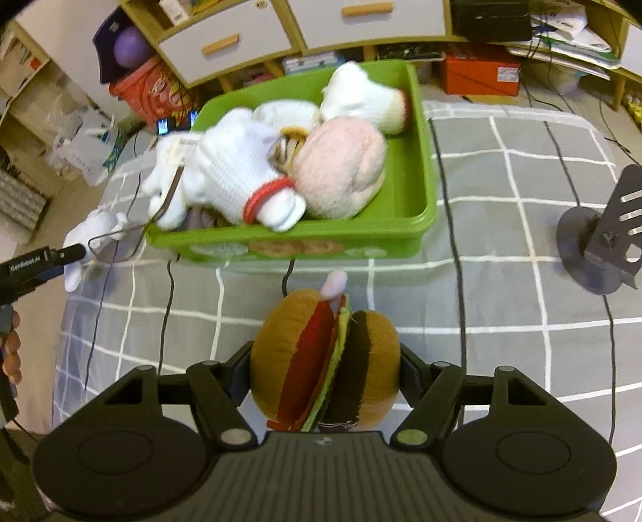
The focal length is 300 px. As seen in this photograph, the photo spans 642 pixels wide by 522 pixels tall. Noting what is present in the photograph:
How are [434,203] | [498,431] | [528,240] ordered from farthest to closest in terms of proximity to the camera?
[528,240], [434,203], [498,431]

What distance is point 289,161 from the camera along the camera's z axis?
0.835 ft

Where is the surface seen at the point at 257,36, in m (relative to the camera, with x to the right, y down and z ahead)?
(-0.174, -0.641, 0.583)

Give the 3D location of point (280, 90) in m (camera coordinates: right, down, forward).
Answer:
(-0.049, -0.218, 0.296)

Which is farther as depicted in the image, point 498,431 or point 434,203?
point 434,203

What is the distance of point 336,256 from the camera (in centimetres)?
24.9

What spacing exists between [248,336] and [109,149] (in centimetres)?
140.8

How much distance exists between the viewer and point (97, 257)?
360 mm

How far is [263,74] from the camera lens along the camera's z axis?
30.78 inches

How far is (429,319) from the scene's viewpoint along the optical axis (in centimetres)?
21.5

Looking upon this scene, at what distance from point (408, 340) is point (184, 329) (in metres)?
0.21

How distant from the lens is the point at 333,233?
7.53 inches

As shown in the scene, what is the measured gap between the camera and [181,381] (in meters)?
0.08

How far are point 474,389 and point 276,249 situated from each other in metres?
0.20

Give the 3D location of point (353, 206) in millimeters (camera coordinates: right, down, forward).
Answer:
(23, -57, 228)

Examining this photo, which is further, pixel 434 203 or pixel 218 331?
pixel 218 331

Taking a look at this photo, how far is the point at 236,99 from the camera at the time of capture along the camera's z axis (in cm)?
30.9

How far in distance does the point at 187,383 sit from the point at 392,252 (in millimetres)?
184

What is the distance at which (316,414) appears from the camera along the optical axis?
0.10 metres

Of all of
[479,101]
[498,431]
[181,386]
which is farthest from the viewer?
[479,101]

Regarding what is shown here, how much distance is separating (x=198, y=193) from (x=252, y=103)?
193 millimetres

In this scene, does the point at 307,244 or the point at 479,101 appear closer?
the point at 307,244
